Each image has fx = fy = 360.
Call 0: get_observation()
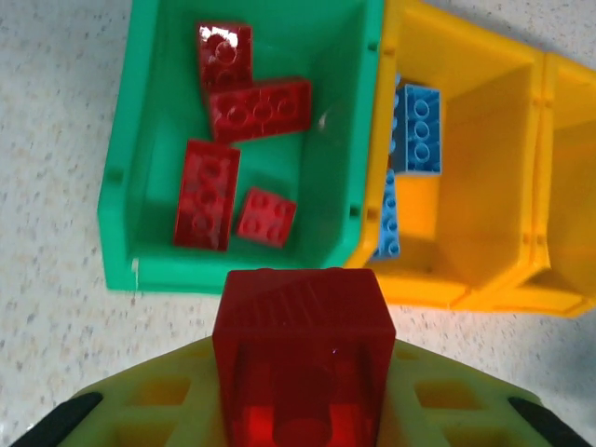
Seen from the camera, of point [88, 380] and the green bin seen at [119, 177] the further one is point [88, 380].
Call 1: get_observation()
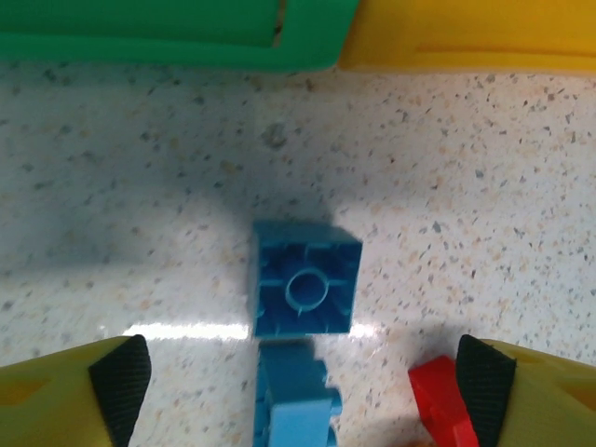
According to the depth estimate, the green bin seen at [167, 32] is 3 in from the camera.
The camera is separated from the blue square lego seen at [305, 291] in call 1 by 4 in.
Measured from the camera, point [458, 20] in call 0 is 8 in away.
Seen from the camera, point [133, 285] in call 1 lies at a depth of 5 in.
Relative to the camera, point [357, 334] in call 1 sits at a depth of 6 in.
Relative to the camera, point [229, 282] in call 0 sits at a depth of 3 in.
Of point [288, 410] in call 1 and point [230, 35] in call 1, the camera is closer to point [230, 35] in call 1.
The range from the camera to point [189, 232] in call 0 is 8 in.
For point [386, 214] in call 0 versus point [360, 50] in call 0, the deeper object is point [386, 214] in call 0.
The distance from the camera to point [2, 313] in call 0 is 8 in.
